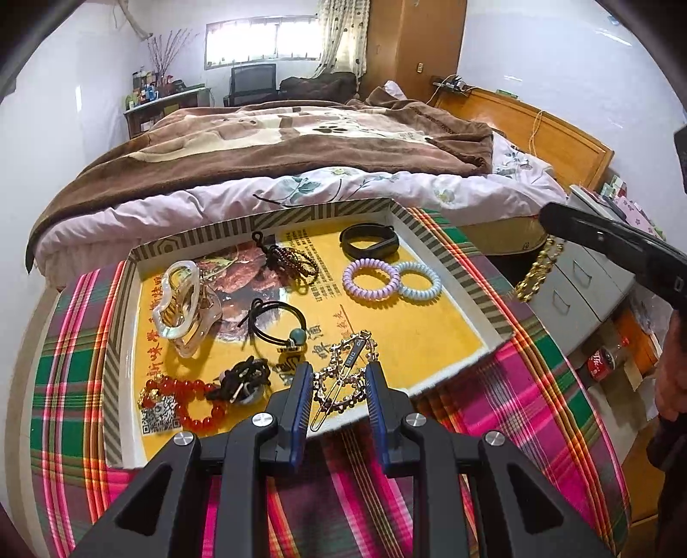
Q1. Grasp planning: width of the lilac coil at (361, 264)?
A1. 54 millimetres

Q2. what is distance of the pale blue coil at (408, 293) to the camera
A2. 244 millimetres

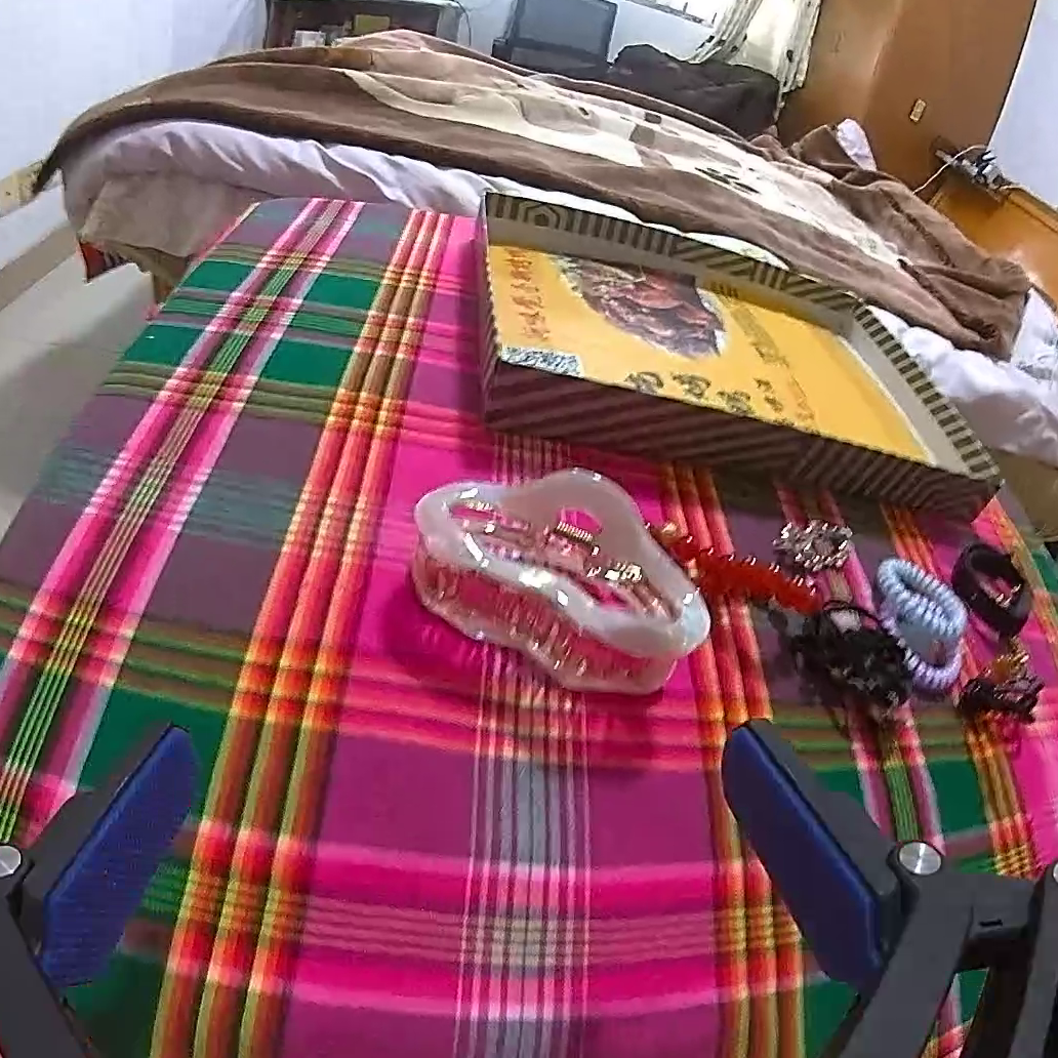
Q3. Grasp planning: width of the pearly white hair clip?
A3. 58 millimetres

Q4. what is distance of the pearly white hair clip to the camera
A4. 168 millimetres

